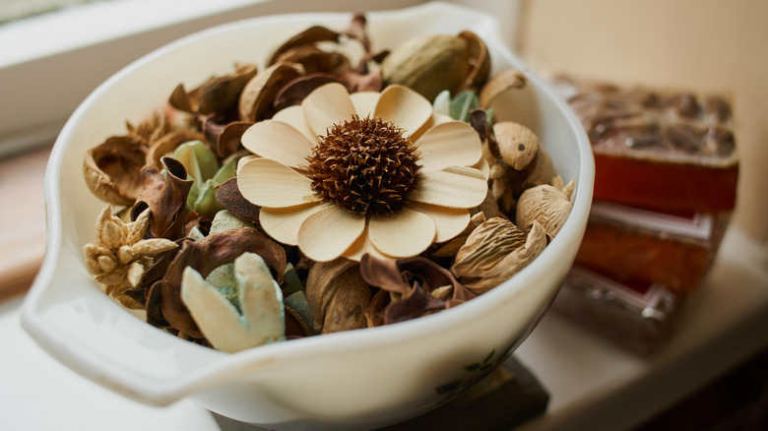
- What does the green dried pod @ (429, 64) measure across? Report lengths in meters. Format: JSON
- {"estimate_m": 0.024}
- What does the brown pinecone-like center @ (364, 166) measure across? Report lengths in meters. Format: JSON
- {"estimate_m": 0.036}
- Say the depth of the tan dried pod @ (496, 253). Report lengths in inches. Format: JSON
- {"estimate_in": 10.9}
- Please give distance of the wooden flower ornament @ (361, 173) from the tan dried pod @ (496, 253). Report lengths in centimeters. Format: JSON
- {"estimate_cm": 4.9}
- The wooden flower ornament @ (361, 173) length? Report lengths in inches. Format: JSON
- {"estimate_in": 3.1}
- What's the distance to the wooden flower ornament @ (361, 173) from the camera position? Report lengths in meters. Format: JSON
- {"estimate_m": 0.284}
